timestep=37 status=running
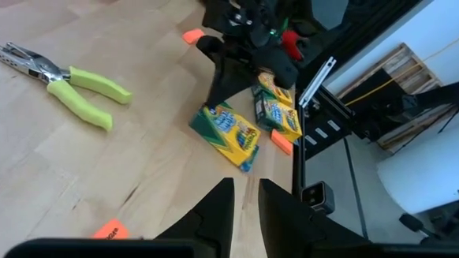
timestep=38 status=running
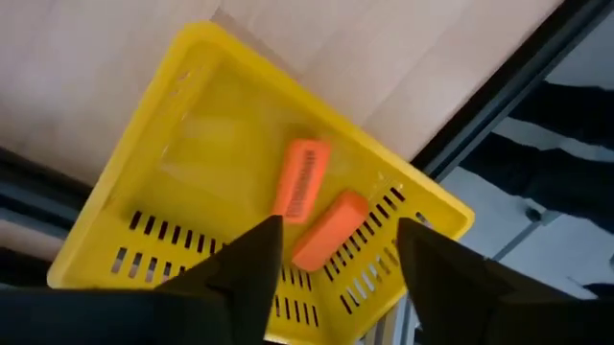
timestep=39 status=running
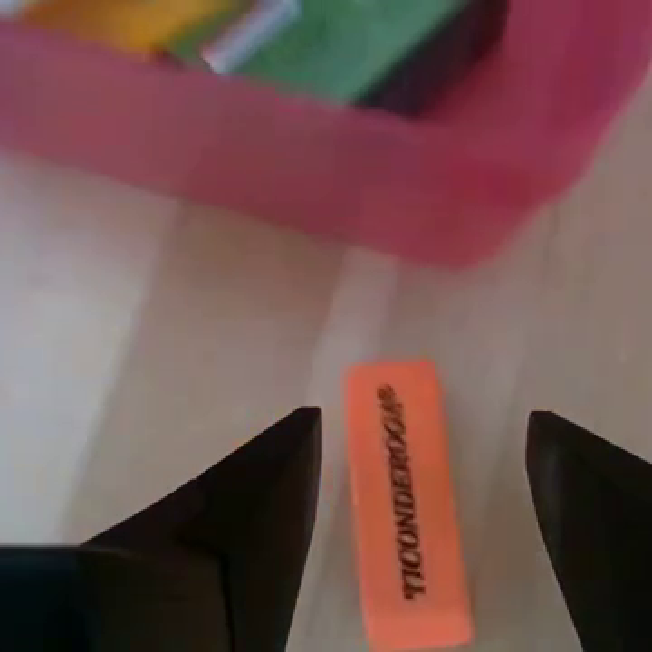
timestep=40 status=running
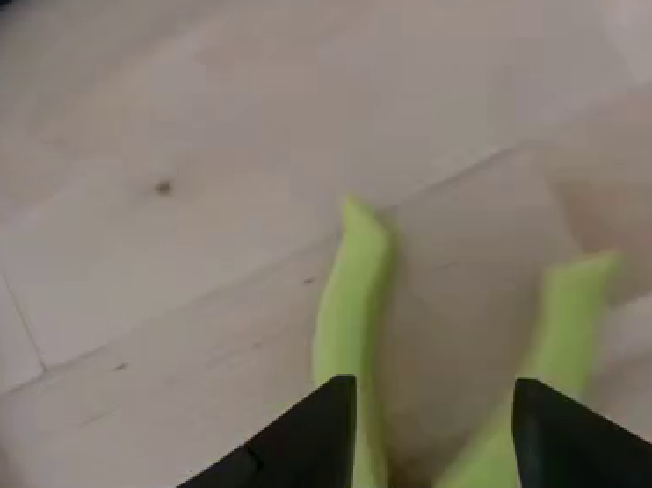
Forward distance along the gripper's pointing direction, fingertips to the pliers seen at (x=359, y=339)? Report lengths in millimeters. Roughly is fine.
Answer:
around 35 mm
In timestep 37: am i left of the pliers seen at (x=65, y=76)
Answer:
no
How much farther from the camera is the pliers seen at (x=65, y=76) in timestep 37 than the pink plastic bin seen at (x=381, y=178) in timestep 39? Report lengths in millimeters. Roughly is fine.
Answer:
182 mm
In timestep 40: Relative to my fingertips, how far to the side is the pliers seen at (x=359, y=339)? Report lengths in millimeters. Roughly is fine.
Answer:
left by 15 mm
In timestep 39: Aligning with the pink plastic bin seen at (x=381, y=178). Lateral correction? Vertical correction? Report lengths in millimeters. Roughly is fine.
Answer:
left by 8 mm, then up by 46 mm
